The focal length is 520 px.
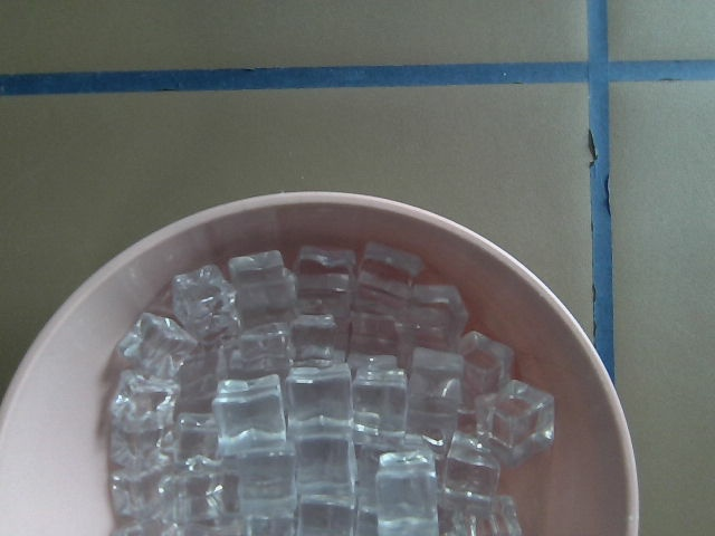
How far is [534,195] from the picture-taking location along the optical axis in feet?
0.85

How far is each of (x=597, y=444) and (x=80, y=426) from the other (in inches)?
7.25

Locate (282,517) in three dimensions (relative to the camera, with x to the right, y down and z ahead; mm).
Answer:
(-30, 97, 200)

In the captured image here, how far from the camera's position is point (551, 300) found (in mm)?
159

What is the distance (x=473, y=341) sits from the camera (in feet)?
0.69

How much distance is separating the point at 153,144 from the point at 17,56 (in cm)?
7.7

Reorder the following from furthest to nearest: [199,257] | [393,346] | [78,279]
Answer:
[78,279]
[393,346]
[199,257]

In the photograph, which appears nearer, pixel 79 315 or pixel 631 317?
pixel 79 315

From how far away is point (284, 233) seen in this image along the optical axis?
0.19 meters

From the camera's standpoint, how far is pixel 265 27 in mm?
251

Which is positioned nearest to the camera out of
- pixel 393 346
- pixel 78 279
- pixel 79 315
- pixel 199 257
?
pixel 79 315

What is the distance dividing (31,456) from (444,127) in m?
0.22

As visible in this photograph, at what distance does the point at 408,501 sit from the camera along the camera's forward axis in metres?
0.19

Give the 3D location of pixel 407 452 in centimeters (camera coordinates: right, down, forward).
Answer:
(1.9, 7.2, 20.0)

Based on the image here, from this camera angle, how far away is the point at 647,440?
0.26 meters

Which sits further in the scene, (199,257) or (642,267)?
(642,267)

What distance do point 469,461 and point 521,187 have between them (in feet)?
0.44

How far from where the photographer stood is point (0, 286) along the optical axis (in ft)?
0.81

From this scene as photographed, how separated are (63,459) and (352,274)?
12.5 cm

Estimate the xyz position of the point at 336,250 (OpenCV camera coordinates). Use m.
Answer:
(-0.009, -0.006, 0.206)

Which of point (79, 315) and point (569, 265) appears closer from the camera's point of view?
point (79, 315)

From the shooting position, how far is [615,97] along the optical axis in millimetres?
259

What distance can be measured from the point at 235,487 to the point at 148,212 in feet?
0.44
